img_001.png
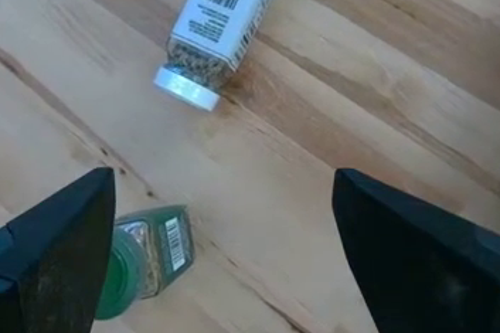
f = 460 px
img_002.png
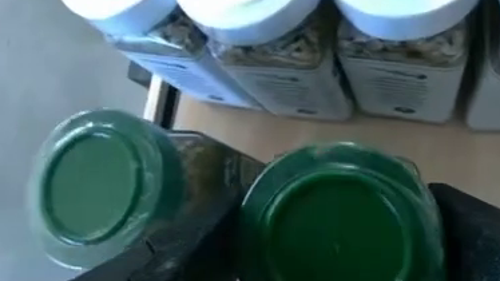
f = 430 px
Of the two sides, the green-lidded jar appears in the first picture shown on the left.
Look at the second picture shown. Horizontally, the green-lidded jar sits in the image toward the right.
